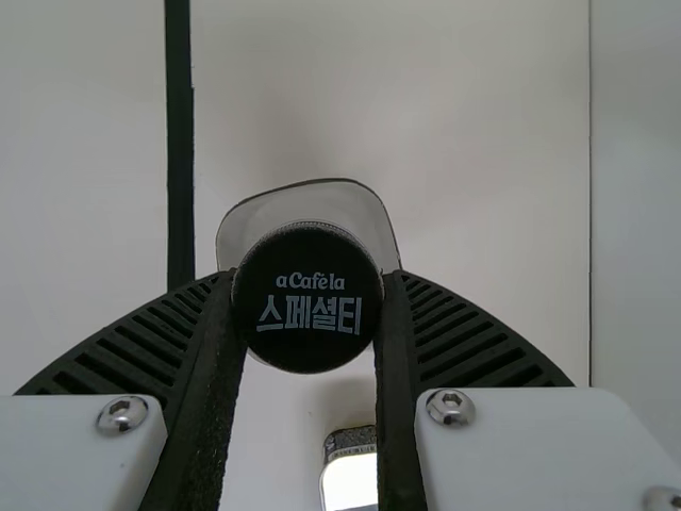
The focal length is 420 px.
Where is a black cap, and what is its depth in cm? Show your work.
Pixel: (309, 284)
Edge pixels: (307, 221), (307, 373)
Size in pixels = 373 − 221 = 152 px
Physical size ≈ 3.9 cm
Distance from the camera = focal length × physical size ÷ size in pixels = 420 × 3.9 ÷ 152 = 10.8 cm
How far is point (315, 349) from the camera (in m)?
0.107
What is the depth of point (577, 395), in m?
0.066
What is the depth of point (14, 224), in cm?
29.5
